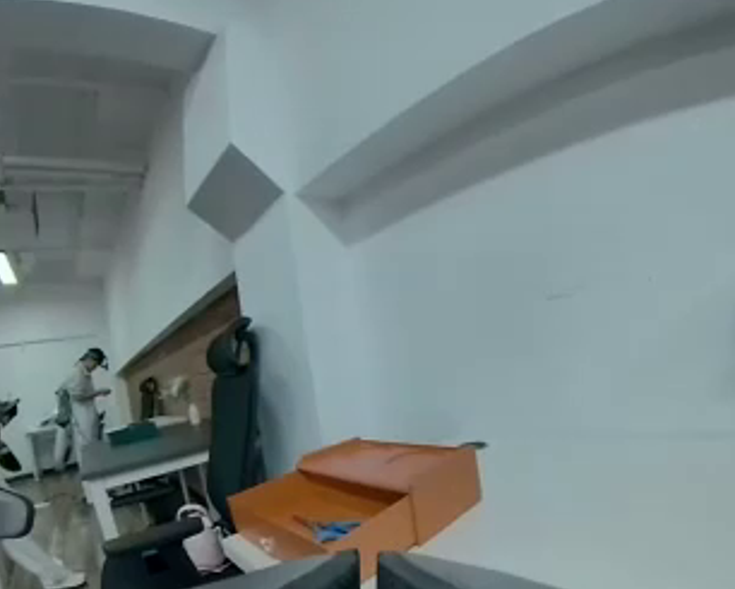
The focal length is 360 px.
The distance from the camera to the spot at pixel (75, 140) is 299.6 centimeters.
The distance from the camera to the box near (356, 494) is 53.0 centimeters.
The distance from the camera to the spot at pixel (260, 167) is 118.5 centimeters.
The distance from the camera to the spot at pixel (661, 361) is 62.8 centimeters.
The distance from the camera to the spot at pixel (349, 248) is 132.1 centimeters.
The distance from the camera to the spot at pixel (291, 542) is 37.5 centimeters.
